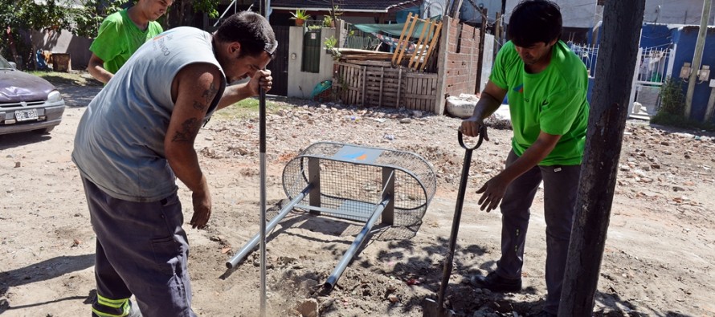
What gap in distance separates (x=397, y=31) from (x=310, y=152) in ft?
35.8

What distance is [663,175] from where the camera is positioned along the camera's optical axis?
7691mm

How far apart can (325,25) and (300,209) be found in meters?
10.4

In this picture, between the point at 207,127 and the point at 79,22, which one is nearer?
the point at 207,127

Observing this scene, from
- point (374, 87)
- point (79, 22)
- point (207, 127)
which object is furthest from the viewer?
point (79, 22)

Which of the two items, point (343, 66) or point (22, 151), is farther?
point (343, 66)

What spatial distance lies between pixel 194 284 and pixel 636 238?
394 cm

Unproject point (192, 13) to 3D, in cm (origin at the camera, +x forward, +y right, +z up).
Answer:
(2062, -631, 556)

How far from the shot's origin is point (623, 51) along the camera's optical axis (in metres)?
1.94

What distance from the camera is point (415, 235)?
4734 mm

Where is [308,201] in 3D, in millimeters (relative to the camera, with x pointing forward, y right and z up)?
(5398, -487, -426)

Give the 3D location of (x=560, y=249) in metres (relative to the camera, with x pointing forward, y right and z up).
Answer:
(3.21, 1.21, -0.55)

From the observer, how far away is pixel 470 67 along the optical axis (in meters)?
15.0

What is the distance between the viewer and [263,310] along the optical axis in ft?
10.7

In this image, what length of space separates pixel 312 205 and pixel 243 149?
9.07ft

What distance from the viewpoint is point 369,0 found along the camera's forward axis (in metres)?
20.4

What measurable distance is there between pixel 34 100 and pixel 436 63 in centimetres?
814

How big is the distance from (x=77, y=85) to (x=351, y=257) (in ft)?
45.2

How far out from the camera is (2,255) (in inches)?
157

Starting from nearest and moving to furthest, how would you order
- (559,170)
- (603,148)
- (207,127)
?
(603,148), (559,170), (207,127)

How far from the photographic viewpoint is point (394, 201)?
5508 mm

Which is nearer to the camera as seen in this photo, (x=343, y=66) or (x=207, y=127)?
(x=207, y=127)

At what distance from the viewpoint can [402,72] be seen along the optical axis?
40.8ft
